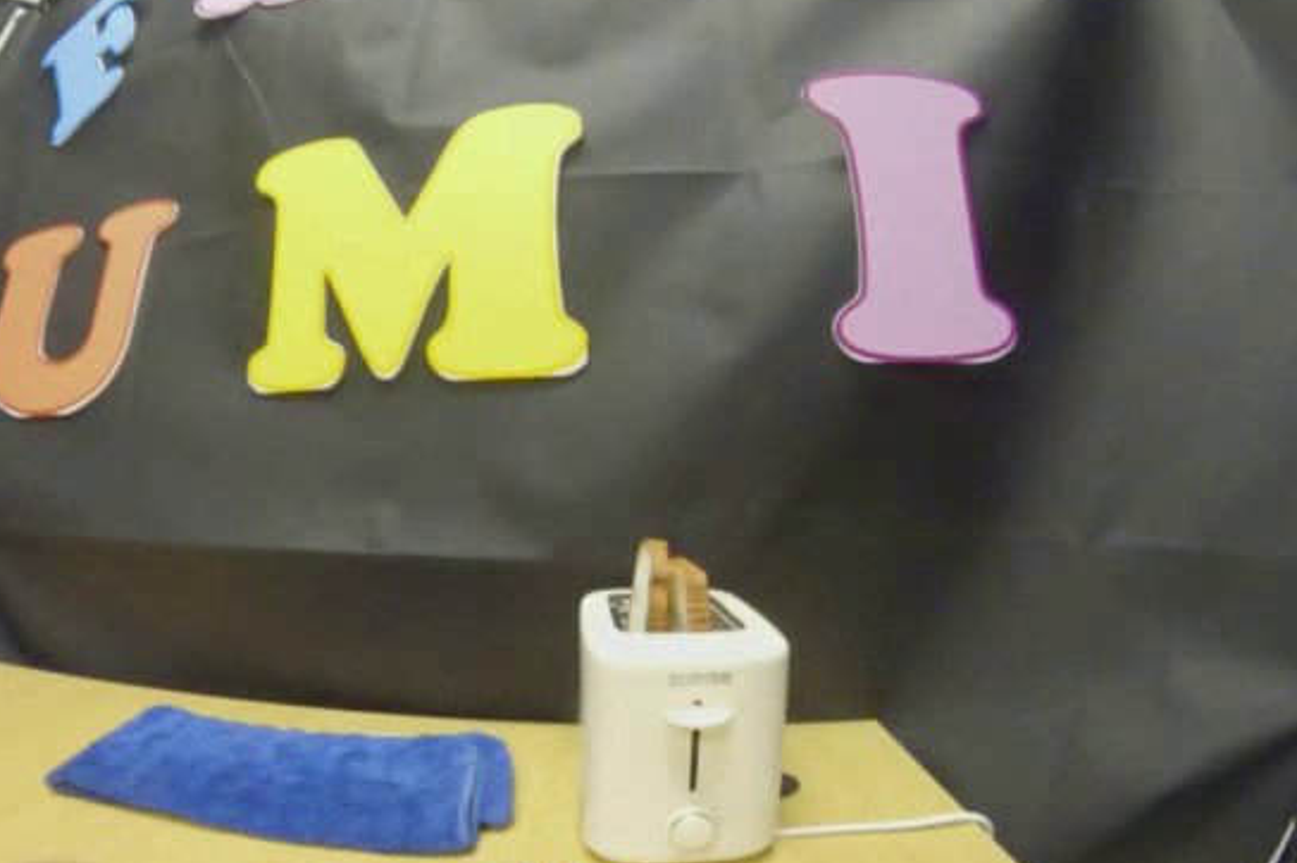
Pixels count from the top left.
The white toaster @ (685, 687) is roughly 0.117 m across.
